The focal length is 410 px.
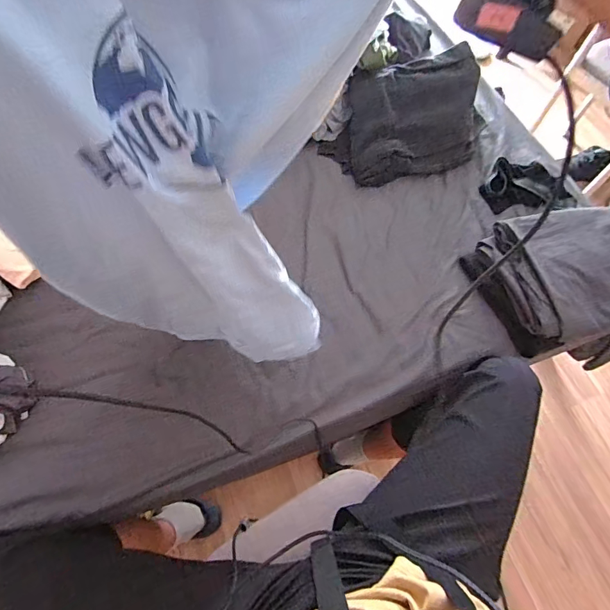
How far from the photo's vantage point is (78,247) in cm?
39.8

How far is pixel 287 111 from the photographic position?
36.8 cm

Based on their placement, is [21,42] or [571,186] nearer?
[21,42]

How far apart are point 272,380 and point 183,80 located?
1.856 feet

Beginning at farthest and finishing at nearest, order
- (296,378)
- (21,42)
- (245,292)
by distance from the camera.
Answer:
1. (296,378)
2. (245,292)
3. (21,42)

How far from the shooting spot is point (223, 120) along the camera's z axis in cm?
35.6

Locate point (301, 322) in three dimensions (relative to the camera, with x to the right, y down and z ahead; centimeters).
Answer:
(-0.8, 2.7, 66.0)

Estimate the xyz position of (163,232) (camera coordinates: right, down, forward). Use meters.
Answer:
(-0.132, -0.068, 0.374)

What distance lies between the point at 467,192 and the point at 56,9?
3.206ft

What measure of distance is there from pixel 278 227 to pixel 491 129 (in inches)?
26.68

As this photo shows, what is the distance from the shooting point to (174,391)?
785mm

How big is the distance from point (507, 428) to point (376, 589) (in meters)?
0.348

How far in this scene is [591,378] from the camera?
1298 millimetres

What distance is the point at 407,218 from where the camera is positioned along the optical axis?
988 millimetres

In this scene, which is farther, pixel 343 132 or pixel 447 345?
pixel 343 132

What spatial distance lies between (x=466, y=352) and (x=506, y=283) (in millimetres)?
164

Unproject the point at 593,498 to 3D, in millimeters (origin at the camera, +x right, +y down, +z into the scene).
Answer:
(778, 525, 1154)

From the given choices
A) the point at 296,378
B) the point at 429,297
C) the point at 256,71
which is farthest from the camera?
the point at 429,297

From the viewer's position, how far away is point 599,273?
0.855 m

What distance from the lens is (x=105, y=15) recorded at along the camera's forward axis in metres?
0.263

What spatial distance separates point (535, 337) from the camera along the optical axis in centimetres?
83.1

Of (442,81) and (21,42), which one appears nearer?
(21,42)

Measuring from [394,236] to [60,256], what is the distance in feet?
2.396
